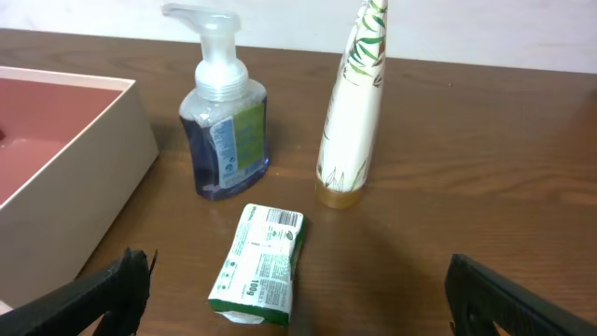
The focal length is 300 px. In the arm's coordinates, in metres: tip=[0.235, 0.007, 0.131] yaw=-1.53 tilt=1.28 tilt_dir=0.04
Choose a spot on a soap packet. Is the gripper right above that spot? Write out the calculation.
Soap packet: pixel (249, 298)
Where the gripper would land: below the picture
Error right in the picture ≈ -0.030 m
Error up in the picture ≈ 0.044 m
Picture right, in the arm's axes = (cos(yaw), sin(yaw)) = (cos(-1.53), sin(-1.53)) = (0.041, -0.999)
Picture up, in the arm's axes = (-sin(yaw), cos(yaw)) = (0.999, 0.041)
Move = error right × picture right + error up × picture up = -0.030 × (0.041, -0.999) + 0.044 × (0.999, 0.041) = (0.043, 0.032) m
Target = tip + move = (0.235, 0.007) + (0.043, 0.032) = (0.278, 0.039) m
Distance to move = √(0.043² + 0.032²) = 0.054 m
Lined up (within 0.02 m)? 0.054 ≥ 0.02, so no
